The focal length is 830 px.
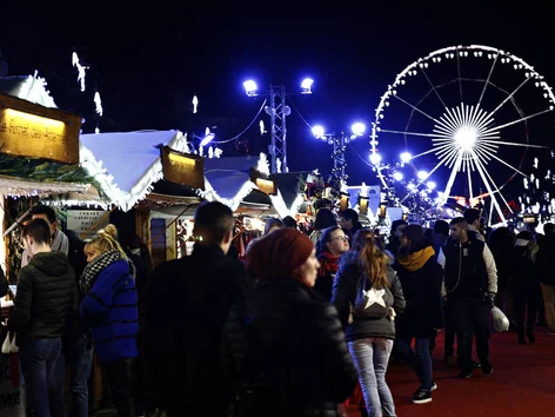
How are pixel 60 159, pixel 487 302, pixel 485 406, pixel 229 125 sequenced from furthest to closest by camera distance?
pixel 229 125 > pixel 487 302 > pixel 485 406 > pixel 60 159

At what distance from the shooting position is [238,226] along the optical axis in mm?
16140

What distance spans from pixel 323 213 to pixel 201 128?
54.9 m

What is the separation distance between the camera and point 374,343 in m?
6.88

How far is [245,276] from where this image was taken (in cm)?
388

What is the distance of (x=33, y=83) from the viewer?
6.85m

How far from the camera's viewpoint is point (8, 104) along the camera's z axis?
628 centimetres

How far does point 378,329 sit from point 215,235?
319cm

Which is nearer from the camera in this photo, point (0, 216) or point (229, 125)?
point (0, 216)

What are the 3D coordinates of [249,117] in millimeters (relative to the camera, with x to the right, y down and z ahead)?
(-2319, -7637, 69200)

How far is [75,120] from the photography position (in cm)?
722

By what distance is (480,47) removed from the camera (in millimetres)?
31487

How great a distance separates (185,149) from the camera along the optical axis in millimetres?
10736

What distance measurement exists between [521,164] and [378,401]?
26930 mm

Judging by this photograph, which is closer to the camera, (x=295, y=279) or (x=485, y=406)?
(x=295, y=279)

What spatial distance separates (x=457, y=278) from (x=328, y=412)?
723 cm

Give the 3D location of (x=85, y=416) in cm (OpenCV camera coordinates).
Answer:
(-153, 165, 653)

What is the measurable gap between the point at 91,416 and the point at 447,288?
4674mm

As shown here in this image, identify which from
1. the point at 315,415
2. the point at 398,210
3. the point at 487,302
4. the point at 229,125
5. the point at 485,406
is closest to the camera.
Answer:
the point at 315,415

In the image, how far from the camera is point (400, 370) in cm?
1112

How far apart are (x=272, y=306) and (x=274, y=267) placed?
19cm

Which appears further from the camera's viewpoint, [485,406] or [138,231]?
[138,231]

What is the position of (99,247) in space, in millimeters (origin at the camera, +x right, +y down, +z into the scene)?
(-1406, 311, 6478)
